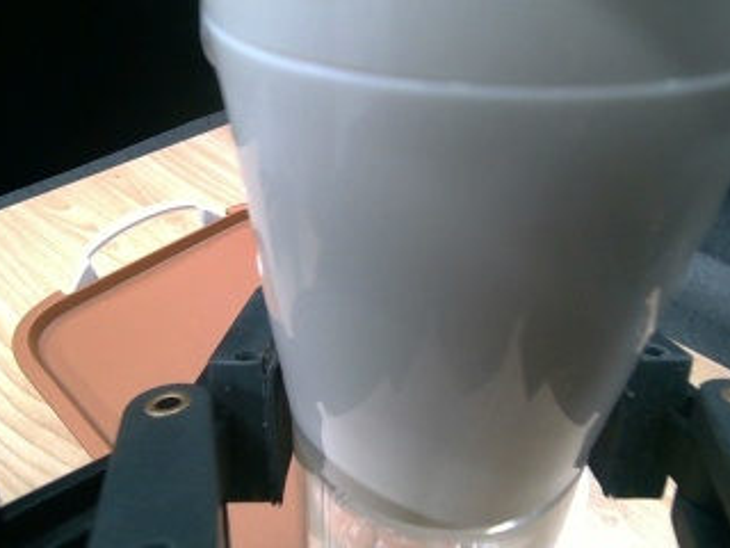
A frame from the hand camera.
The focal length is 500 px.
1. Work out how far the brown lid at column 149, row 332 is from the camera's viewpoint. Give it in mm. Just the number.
267
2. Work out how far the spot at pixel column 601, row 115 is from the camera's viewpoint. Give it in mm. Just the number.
37
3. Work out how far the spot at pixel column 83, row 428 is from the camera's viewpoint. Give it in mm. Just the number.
216
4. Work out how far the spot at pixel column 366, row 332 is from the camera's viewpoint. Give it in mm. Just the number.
54
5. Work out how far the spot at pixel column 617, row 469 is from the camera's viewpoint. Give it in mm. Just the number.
79
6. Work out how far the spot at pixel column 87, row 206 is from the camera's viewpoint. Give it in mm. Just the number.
492
